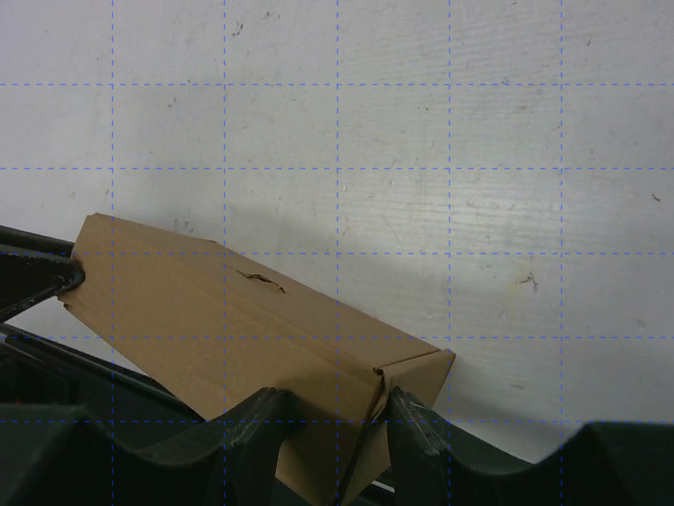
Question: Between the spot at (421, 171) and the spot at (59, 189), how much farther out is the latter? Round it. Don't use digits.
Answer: Sixteen centimetres

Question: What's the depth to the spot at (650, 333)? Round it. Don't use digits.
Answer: Seventeen centimetres

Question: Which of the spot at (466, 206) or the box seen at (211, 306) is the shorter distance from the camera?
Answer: The box seen at (211, 306)

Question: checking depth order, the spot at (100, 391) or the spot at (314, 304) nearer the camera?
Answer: The spot at (314, 304)

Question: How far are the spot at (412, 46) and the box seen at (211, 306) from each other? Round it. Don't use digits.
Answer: Seventeen centimetres

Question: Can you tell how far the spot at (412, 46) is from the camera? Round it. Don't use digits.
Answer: Twenty-two centimetres

